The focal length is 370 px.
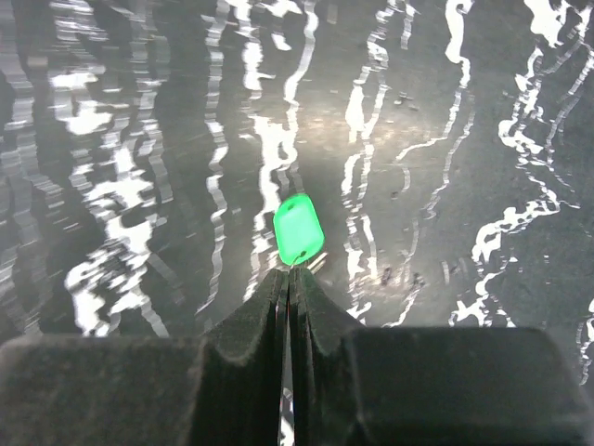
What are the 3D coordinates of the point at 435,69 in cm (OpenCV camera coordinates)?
(8.8, -10.0, 23.1)

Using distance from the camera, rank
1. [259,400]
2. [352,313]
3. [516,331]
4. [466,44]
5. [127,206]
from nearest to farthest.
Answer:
[516,331], [259,400], [352,313], [466,44], [127,206]

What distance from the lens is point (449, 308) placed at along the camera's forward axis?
0.258 meters

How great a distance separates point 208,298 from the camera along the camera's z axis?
26.4 cm

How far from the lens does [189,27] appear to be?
0.232 m

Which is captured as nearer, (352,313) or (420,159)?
(352,313)

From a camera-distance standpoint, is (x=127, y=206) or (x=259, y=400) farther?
(x=127, y=206)

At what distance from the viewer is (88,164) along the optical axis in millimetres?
250

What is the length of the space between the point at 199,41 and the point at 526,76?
0.690 feet

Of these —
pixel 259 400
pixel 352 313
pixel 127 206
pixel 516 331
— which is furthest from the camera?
pixel 127 206

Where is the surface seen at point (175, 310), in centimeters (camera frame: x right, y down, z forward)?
(-8.9, 6.2, 26.6)

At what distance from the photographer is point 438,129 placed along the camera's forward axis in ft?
0.777

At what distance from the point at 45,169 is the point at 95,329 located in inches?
4.76

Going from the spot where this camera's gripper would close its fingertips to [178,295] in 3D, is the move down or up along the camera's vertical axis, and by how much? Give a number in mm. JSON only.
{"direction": "down", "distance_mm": 34}

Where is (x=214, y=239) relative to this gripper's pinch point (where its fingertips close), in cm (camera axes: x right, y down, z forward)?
(-5.0, -0.8, 10.6)

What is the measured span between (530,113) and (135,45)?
25.9 cm

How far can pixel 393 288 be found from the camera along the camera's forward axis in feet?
0.842

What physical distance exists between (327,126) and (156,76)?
4.60 inches

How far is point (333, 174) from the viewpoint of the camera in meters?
0.245

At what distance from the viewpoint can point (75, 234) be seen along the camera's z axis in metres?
0.259

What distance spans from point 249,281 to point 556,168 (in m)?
0.220

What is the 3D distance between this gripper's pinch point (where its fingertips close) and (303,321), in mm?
54

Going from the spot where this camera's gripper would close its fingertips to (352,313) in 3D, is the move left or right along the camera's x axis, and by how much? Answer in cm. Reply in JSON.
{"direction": "right", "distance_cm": 2.2}

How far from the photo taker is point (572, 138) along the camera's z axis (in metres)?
0.234

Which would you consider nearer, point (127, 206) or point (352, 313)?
point (352, 313)

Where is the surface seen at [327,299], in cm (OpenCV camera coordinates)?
(0.8, 2.1, 10.4)

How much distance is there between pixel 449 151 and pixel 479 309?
0.113 m
